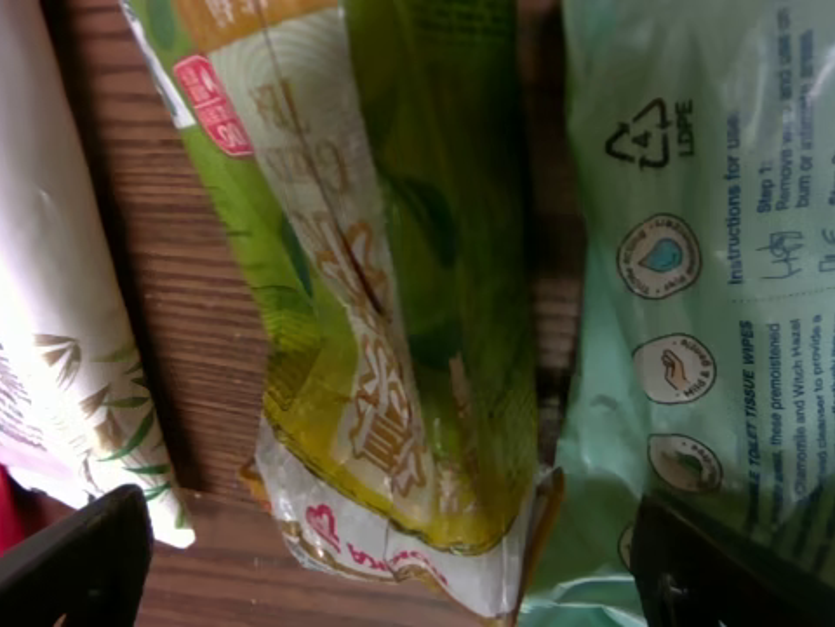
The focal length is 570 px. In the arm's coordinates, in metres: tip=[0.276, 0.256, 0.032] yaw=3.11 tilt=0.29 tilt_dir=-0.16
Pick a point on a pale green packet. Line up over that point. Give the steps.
Pale green packet: at (759, 110)
Where the gripper would land: (386, 518)
Gap right in the image ≈ 0.045 m
Gap up in the image ≈ 0.064 m
Image right, in the arm's axes = (cos(yaw), sin(yaw)) = (cos(3.11), sin(3.11)) = (-1.000, 0.032)
Image up, in the arm's axes = (-sin(yaw), cos(yaw)) = (-0.032, -1.000)
Move = gap right × image right + gap up × image up = 0.045 × (-1.000, 0.032) + 0.064 × (-0.032, -1.000) = (-0.047, -0.063) m
Target = tip + move = (0.276, 0.256) + (-0.047, -0.063) = (0.229, 0.193) m
Distance to move = √((-0.047)² + (-0.063)²) = 0.079 m
Already lined up (within 0.02 m)? 0.079 ≥ 0.02, so no
